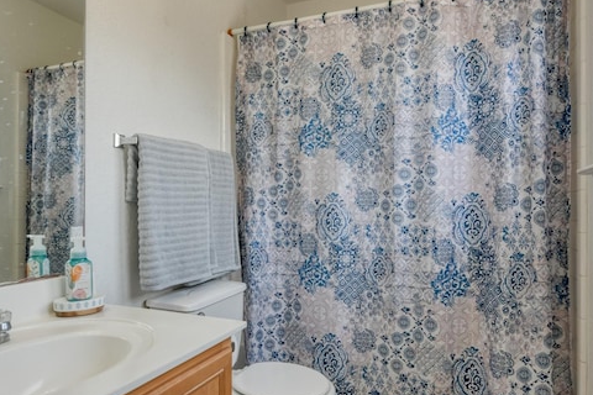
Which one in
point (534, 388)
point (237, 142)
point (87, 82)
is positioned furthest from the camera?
point (237, 142)

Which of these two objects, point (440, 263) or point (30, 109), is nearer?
point (30, 109)

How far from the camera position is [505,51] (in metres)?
1.63

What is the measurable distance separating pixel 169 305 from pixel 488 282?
1.26 meters

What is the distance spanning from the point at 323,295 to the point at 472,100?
108 cm

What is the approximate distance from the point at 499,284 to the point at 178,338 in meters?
1.29

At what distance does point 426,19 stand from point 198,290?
1.51 metres

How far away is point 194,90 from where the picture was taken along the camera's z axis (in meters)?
1.79

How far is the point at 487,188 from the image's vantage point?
65.3 inches

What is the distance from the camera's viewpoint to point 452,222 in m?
1.69

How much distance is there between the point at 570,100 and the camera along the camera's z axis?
1575 mm

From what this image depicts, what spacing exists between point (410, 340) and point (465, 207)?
0.62m

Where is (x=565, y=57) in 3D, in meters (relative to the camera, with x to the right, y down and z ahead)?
(1.04, -0.54, 1.58)

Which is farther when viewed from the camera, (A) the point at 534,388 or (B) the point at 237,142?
(B) the point at 237,142

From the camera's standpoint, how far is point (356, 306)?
5.98 ft

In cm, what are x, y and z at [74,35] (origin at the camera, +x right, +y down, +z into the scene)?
(-68, -49, 120)

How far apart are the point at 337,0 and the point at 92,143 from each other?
193 cm

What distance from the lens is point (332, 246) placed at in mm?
1858

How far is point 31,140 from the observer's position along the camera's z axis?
3.55ft

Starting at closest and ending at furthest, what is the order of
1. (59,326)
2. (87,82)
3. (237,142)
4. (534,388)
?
(59,326) → (87,82) → (534,388) → (237,142)

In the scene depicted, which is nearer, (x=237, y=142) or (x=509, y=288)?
(x=509, y=288)

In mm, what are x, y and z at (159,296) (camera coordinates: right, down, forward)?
(-524, 382, 1485)

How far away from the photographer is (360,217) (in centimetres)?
183
